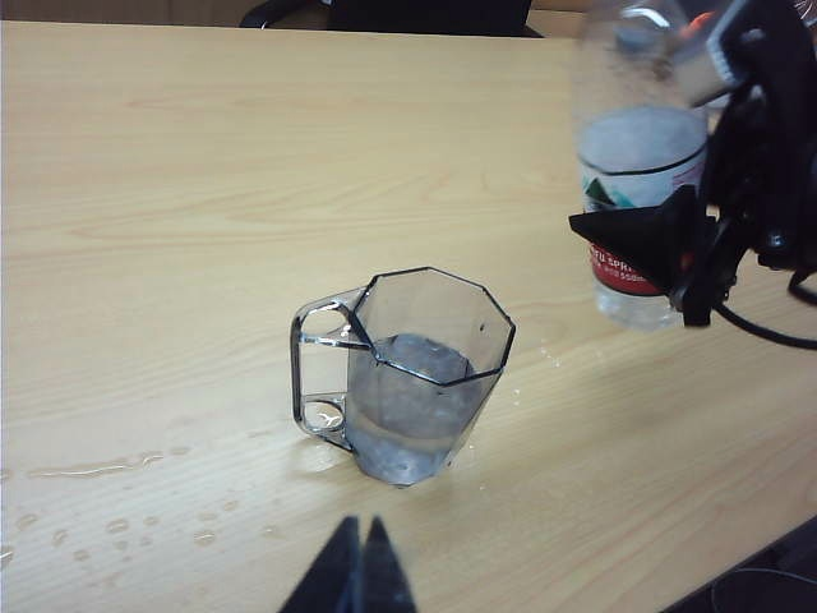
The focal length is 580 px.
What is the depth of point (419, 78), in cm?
77.7
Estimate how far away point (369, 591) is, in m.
0.08
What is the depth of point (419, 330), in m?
0.33
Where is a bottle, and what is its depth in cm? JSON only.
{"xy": [640, 134], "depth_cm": 29.6}
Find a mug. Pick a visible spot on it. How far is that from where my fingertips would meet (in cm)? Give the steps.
Where the fingertips would meet: at (362, 540), depth ≈ 9.5 cm
Mug: at (427, 335), depth ≈ 32.8 cm
Forward = object depth − fingertip depth = 32.8 − 9.5 = 23.3 cm
Right of the fingertips ≈ 1.4 cm
Down from the fingertips ≈ -2.3 cm
Distance = √(forward² + right² + down²) = √(23.3² + 1.4² + (-2.3)²) = 23.5 cm
